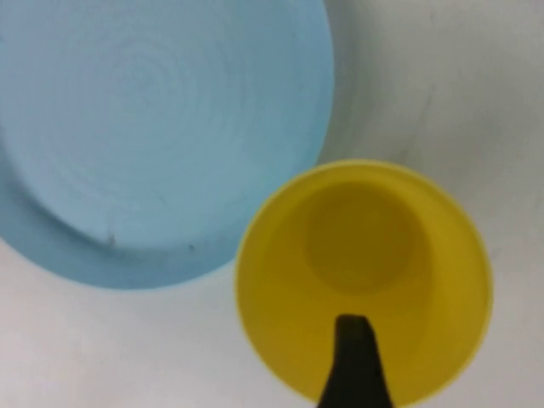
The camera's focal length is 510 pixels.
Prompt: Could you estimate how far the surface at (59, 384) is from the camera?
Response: Roughly 28.6 cm.

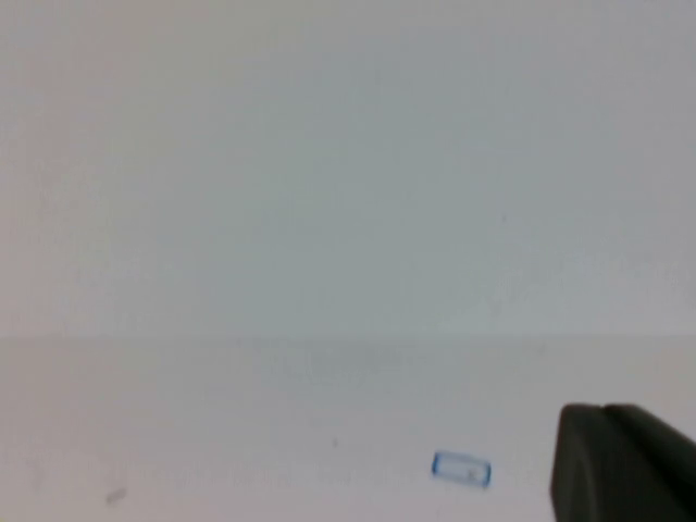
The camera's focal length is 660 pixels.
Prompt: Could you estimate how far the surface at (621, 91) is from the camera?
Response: Roughly 46.9 cm.

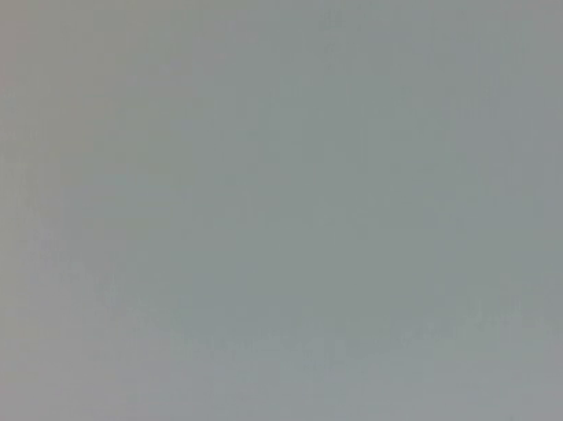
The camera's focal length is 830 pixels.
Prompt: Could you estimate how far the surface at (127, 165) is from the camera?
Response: Roughly 50.9 cm.

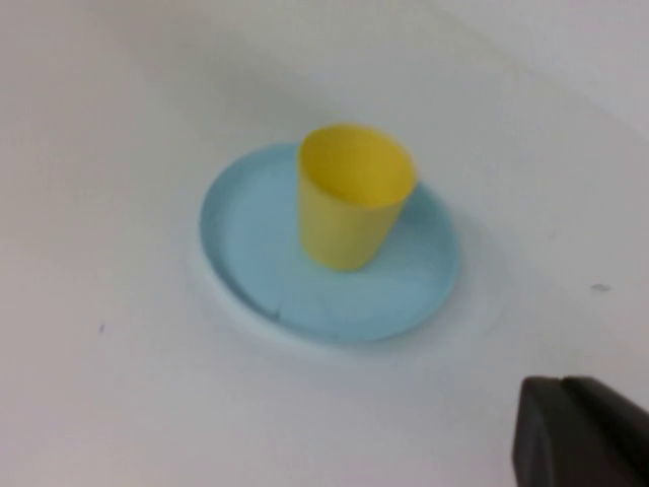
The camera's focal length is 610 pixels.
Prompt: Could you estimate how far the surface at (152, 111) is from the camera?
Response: Roughly 48.8 cm.

